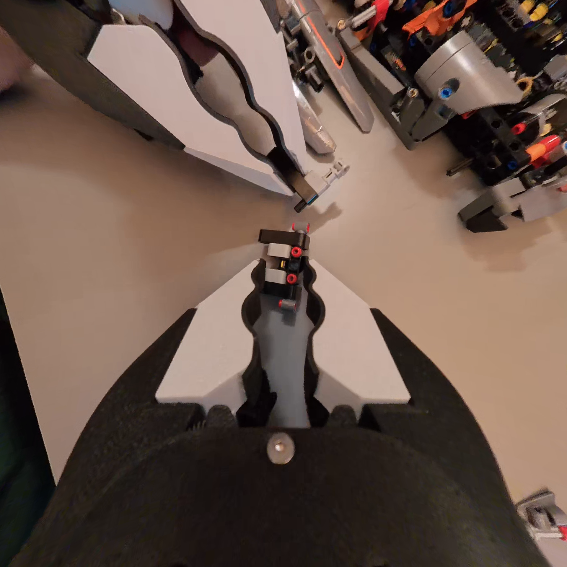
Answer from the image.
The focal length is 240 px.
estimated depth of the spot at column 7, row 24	0.079 metres
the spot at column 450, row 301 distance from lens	0.151 metres
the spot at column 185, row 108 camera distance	0.105 metres
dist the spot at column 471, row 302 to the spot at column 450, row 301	0.012 metres
